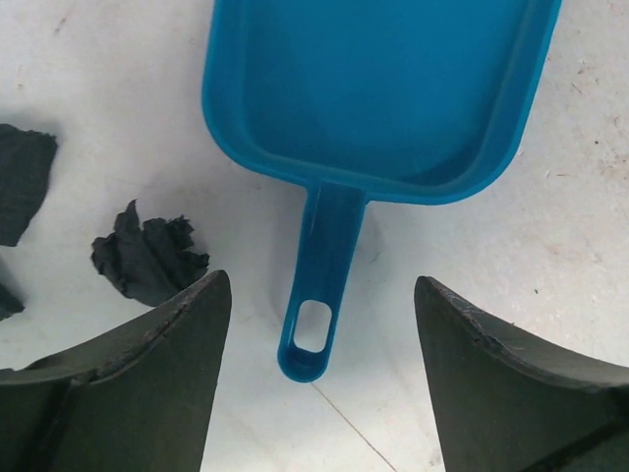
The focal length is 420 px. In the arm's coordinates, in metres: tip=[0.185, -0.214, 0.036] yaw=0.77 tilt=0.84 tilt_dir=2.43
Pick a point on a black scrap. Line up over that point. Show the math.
Black scrap: at (142, 258)
Going straight down, the gripper lands at: (322, 282)
Offset right in the image: about -0.066 m
Offset up in the image: about 0.011 m
Image right, in the arm's axes = (cos(yaw), sin(yaw)) = (cos(0.77), sin(0.77)) = (0.718, 0.696)
Image up, in the arm's axes = (-sin(yaw), cos(yaw)) = (-0.696, 0.718)
Move = offset right * image right + offset up * image up = -0.066 * (0.718, 0.696) + 0.011 * (-0.696, 0.718) = (-0.055, -0.038) m
New position = tip + move = (0.185, -0.214) + (-0.055, -0.038) = (0.130, -0.252) m
Length of the move = sqrt((-0.055)^2 + (-0.038)^2) = 0.067 m
Lined up already (within 0.02 m)? 0.067 >= 0.02, so no
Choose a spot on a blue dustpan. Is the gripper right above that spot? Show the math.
Blue dustpan: at (369, 93)
Going straight down, the gripper lands at: (322, 282)
Offset right in the image: about 0.018 m
Offset up in the image: about 0.075 m
Image right, in the arm's axes = (cos(yaw), sin(yaw)) = (cos(0.77), sin(0.77)) = (0.718, 0.696)
Image up, in the arm's axes = (-sin(yaw), cos(yaw)) = (-0.696, 0.718)
Move = offset right * image right + offset up * image up = 0.018 * (0.718, 0.696) + 0.075 * (-0.696, 0.718) = (-0.039, 0.066) m
New position = tip + move = (0.185, -0.214) + (-0.039, 0.066) = (0.146, -0.148) m
Length of the move = sqrt((-0.039)^2 + 0.066^2) = 0.077 m
Lined up (within 0.02 m)? 0.077 >= 0.02, so no
